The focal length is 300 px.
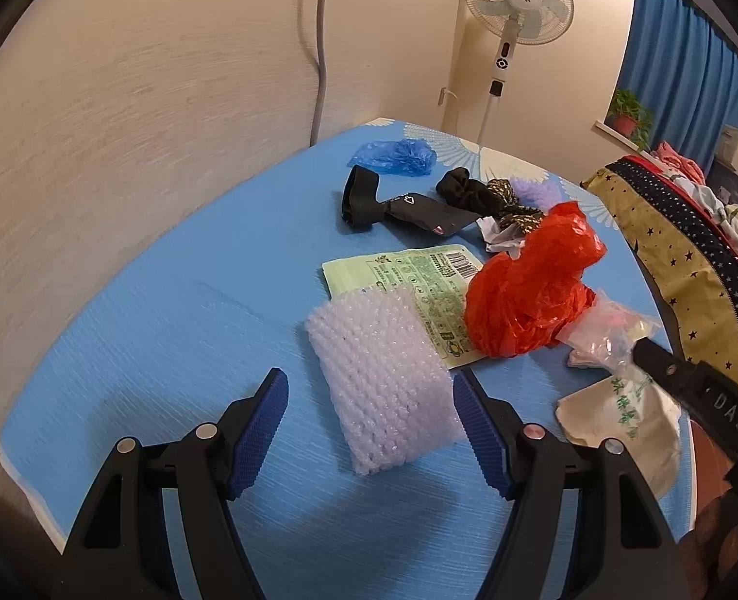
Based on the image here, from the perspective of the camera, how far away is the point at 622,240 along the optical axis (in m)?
0.316

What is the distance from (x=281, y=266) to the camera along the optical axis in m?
0.192

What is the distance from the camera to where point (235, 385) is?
13.3cm

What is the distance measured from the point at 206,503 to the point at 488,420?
8.0 cm

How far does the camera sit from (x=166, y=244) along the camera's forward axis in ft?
0.606

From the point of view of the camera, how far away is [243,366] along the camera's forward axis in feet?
0.463

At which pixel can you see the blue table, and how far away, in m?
(153, 328), 0.143 m

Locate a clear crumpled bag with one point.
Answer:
(605, 338)

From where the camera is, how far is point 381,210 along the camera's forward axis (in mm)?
238

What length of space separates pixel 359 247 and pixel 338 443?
141 millimetres

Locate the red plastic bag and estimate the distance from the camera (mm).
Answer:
(527,294), 122 mm

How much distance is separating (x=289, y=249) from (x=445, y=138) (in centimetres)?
39.4

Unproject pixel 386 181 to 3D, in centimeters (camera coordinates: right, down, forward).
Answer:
(1.8, -12.7, 30.4)

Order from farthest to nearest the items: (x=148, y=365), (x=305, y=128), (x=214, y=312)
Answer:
(x=305, y=128) → (x=214, y=312) → (x=148, y=365)

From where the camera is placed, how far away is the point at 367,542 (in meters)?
0.093

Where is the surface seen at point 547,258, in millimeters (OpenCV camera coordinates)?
(73, -17, 107)

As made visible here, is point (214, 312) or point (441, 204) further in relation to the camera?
point (441, 204)

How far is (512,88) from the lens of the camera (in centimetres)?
102.2

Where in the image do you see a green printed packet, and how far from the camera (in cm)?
(420, 275), 20.6 cm

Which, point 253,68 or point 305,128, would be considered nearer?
point 253,68

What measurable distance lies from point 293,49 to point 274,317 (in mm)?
264
